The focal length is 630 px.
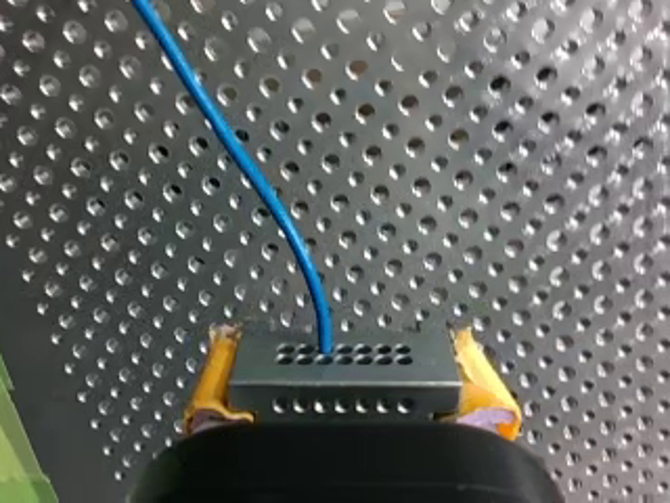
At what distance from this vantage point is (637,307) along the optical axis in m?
0.323

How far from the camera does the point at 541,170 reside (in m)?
0.297

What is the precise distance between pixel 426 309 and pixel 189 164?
0.141 meters

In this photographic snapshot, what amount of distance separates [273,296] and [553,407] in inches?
6.62

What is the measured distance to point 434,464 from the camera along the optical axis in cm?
7.8

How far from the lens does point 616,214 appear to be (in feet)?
1.000

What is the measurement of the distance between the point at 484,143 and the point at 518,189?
0.028 metres

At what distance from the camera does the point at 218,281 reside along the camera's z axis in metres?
0.332

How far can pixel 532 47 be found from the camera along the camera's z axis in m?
0.276

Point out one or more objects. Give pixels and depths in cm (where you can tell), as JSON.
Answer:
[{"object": "connector", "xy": [346, 382], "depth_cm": 10.8}, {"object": "cable", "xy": [248, 164]}, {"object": "worktop", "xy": [564, 210], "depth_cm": 30.4}]

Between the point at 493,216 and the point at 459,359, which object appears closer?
the point at 459,359

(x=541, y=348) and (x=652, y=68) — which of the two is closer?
(x=652, y=68)

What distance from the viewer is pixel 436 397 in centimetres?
10.8

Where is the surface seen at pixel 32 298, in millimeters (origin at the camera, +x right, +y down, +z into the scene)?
(-164, 26, 341)

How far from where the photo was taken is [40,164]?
0.309 metres

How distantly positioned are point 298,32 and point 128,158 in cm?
10.1

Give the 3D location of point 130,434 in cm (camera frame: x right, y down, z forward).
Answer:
(-12.2, 11.0, 37.5)

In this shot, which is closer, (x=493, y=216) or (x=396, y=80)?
(x=396, y=80)
